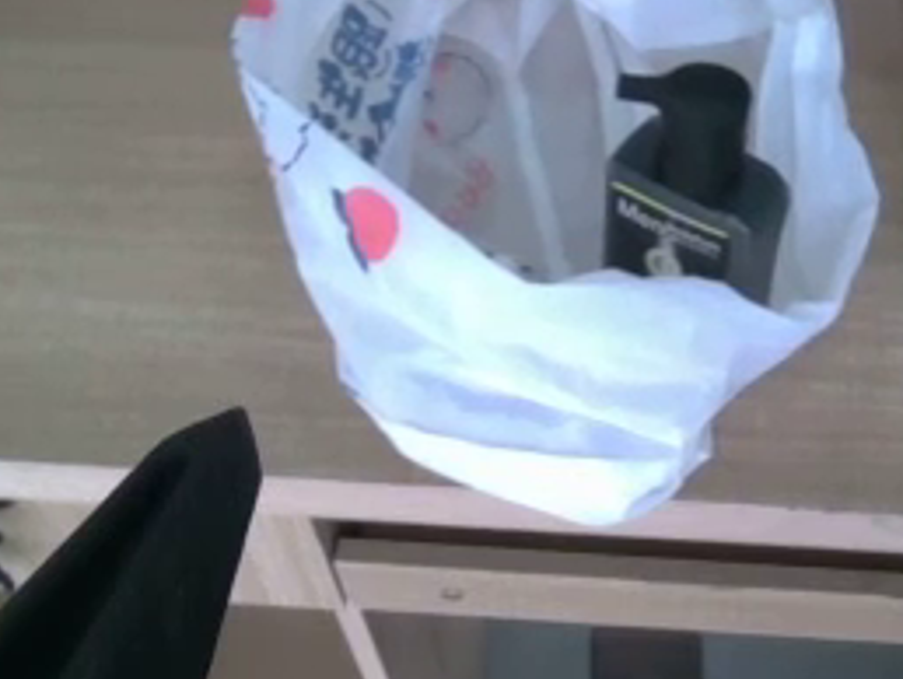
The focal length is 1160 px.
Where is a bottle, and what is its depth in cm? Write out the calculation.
Pixel: (698, 194)
Endpoints: (609, 171), (790, 189)
Size in pixels = √((790 - 609)² + (189 - 171)²) = 182 px
Actual size ≈ 6.5 cm
Depth = focal length × actual size / size in pixels = 1160 × 6.5 / 182 = 41.4 cm
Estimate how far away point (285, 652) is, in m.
1.041
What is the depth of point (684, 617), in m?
0.576
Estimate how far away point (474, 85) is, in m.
0.574
